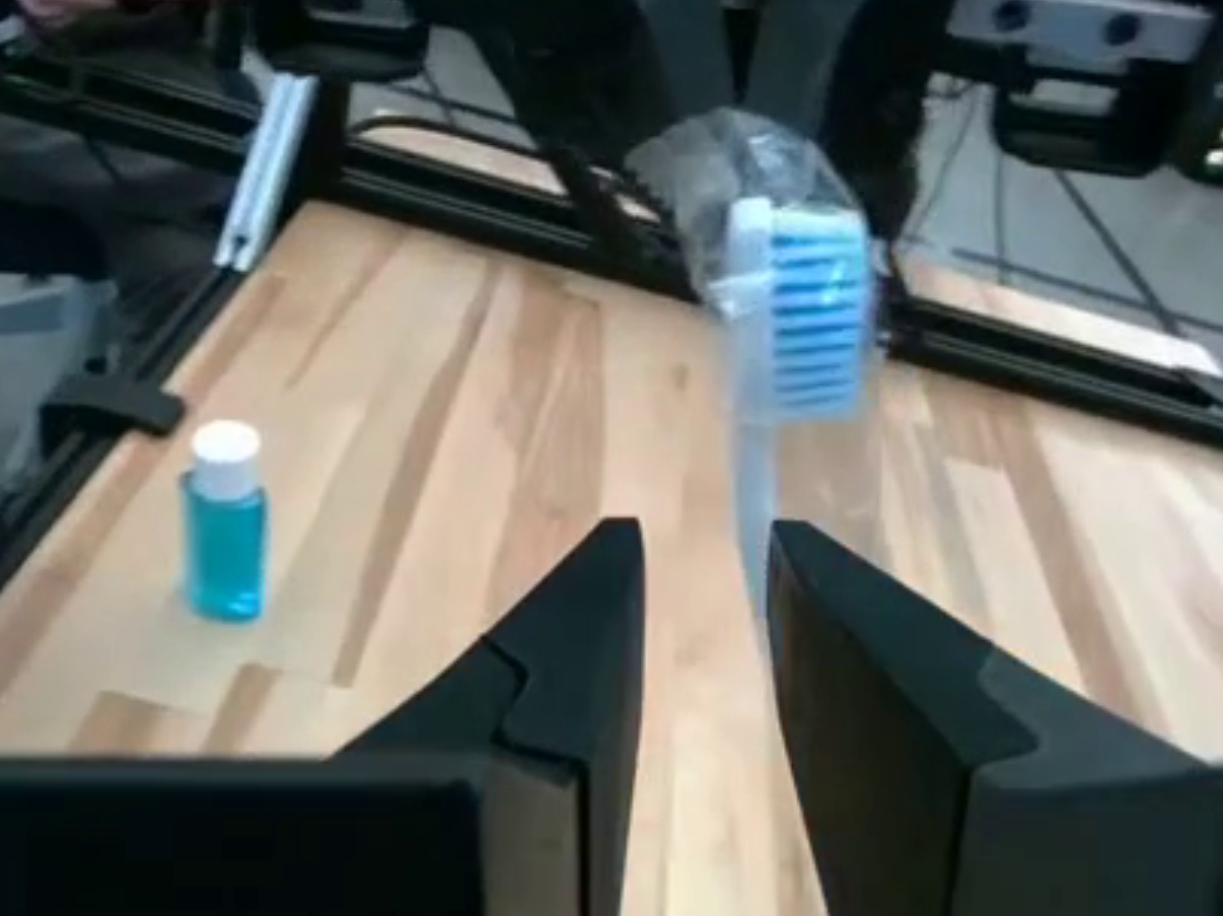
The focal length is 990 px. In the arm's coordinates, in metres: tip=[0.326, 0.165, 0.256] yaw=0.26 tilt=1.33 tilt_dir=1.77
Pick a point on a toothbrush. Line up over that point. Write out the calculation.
Toothbrush: pixel (795, 296)
Spot straight below the gripper: below the image
Gap right in the image ≈ 0.005 m
Gap up in the image ≈ 0.023 m
Image right, in the arm's axes = (cos(yaw), sin(yaw)) = (cos(0.26), sin(0.26)) = (0.966, 0.257)
Image up, in the arm's axes = (-sin(yaw), cos(yaw)) = (-0.257, 0.966)
Move = gap right × image right + gap up × image up = 0.005 × (0.966, 0.257) + 0.023 × (-0.257, 0.966) = (-0.001, 0.024) m
Goal = tip + move = (0.326, 0.165) + (-0.001, 0.024) = (0.325, 0.189) m
Distance to move = √((-0.001)² + 0.024²) = 0.024 m
Lined up before the move (within 0.02 m)? 0.024 ≥ 0.02, so no
